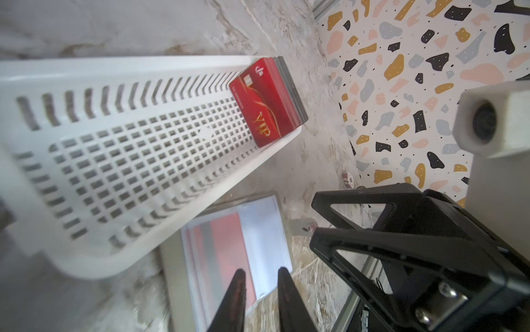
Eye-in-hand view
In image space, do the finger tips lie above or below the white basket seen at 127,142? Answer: below
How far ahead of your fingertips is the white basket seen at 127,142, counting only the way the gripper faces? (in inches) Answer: 3.0
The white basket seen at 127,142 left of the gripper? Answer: yes
